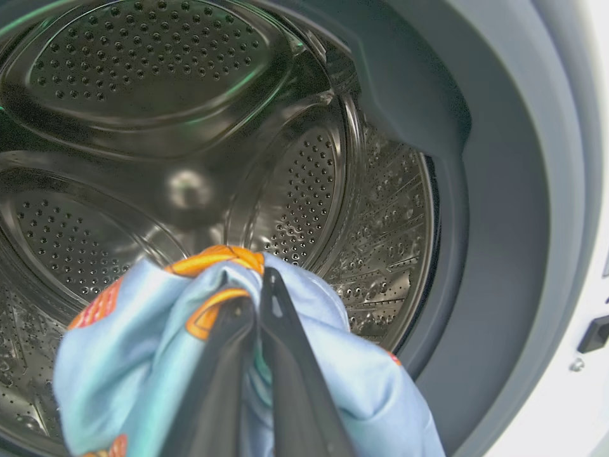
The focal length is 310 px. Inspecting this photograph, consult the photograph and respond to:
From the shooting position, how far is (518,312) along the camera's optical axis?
15.6 centimetres

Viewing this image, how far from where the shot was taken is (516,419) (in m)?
0.16

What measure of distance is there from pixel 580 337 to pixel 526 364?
0.03 meters

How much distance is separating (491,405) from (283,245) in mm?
313

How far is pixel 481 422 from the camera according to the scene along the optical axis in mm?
174

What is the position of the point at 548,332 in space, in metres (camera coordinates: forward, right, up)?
(0.146, 0.104, -0.045)

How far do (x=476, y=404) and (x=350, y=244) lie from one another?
0.28 m

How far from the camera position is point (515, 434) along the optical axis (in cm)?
16.9

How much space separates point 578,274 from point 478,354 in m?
0.07

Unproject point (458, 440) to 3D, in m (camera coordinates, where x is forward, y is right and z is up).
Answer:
(0.183, 0.084, -0.117)

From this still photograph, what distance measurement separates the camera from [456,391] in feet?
0.64

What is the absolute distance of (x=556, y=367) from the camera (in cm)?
15.1

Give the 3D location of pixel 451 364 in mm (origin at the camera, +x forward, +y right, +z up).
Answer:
(200, 87, -82)

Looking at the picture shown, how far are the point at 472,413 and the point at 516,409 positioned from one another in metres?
0.03

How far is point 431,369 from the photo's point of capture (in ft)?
0.71

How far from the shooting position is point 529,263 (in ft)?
0.48

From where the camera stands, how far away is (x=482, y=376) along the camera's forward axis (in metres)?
0.18
